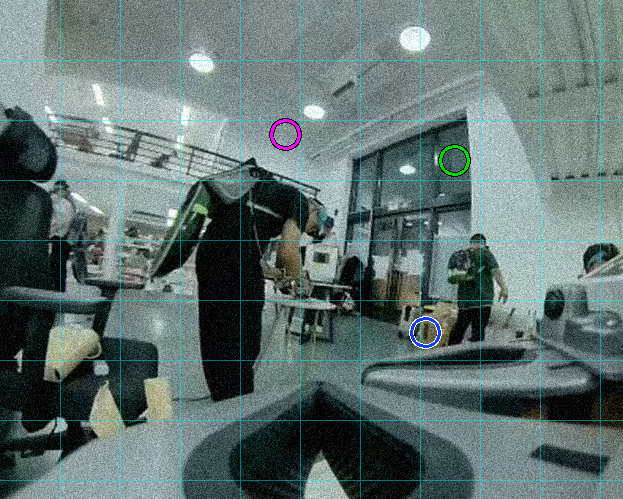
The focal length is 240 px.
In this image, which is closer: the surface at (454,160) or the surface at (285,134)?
The surface at (454,160).
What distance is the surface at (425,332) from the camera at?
11.0 ft.
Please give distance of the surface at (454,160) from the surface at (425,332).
12.4 ft.
